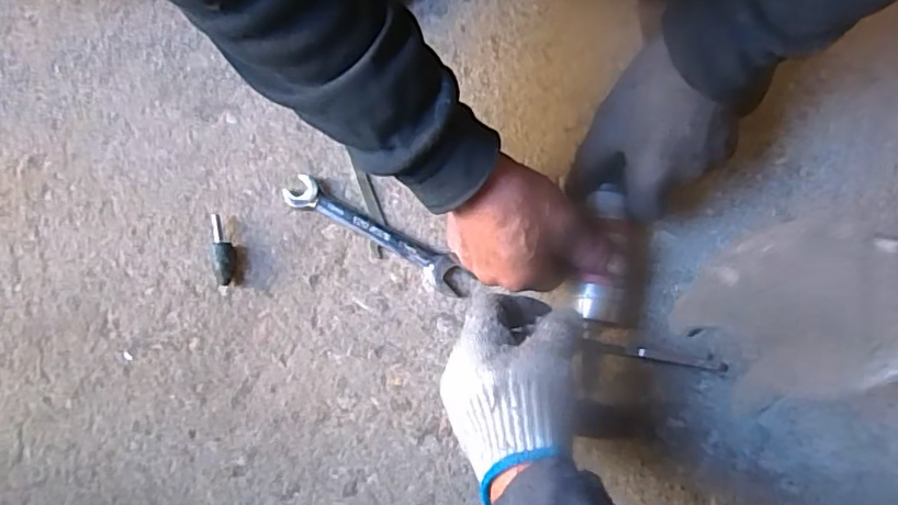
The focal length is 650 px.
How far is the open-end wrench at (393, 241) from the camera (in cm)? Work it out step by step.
Opposite edges: (285, 188), (470, 292)
Real span across the line of sight ≈ 17.3 cm
Apparent span = sqrt((470 - 285)^2 + (292 - 188)^2) = 212 px
Distance from the camera = focal length * real span / apparent span = 650 * 17.3 / 212 = 53.0 cm
